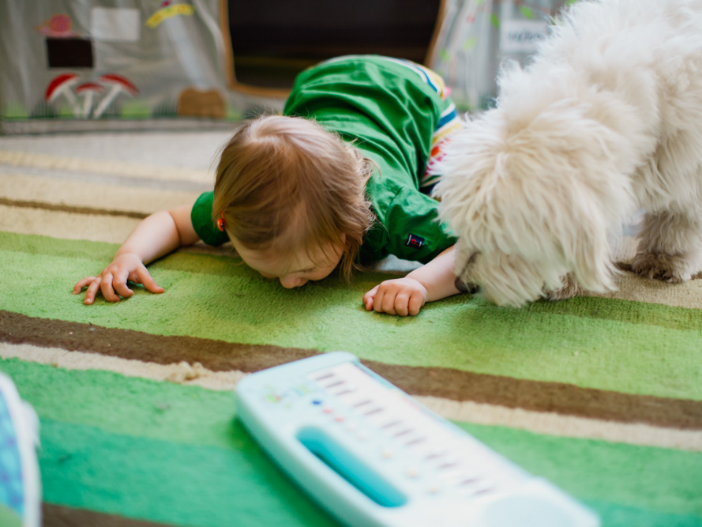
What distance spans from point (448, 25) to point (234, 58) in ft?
3.45

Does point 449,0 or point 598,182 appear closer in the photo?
point 598,182

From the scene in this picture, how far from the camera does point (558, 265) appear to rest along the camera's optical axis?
709 millimetres

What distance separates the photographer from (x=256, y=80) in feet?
6.67

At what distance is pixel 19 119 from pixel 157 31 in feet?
1.40

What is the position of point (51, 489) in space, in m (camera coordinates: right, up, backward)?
(-0.26, -0.19, -0.52)

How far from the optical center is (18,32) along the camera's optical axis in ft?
5.03

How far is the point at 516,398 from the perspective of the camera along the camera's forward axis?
0.65 m

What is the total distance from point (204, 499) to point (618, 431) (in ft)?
1.30

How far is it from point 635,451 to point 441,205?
334 millimetres

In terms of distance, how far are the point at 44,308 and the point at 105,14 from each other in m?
1.08

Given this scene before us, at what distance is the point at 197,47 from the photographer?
5.49 ft

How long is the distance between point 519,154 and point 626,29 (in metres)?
0.26

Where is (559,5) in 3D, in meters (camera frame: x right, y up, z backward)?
(0.59, 0.73, -1.73)

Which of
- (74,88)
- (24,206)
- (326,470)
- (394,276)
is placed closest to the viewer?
(326,470)

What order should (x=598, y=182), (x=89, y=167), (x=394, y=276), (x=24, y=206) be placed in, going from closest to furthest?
(x=598, y=182)
(x=394, y=276)
(x=24, y=206)
(x=89, y=167)

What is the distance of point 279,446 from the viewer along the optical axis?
539 mm

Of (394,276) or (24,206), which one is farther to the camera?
(24,206)

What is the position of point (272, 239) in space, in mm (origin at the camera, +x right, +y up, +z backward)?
(-100, 30, -782)

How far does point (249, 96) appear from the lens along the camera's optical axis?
1748 millimetres

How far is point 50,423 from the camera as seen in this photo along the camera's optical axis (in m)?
0.59

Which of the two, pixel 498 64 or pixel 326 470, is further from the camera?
pixel 498 64

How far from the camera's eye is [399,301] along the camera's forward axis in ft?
2.64
